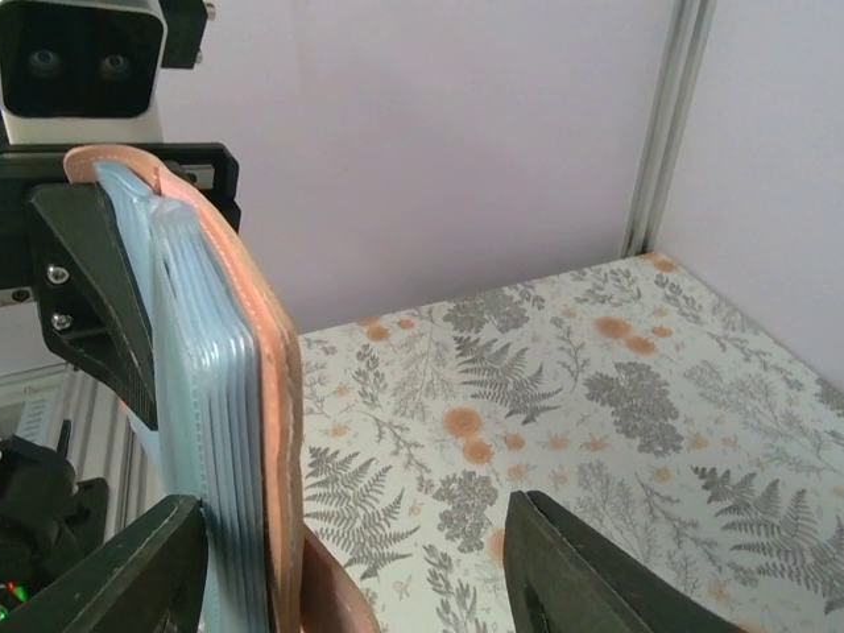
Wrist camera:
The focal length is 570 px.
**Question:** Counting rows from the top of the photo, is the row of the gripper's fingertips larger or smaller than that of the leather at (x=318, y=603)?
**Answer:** smaller

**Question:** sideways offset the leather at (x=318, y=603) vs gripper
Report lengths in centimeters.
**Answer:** left: 0.7 centimeters

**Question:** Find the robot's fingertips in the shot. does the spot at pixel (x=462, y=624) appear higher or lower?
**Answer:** lower

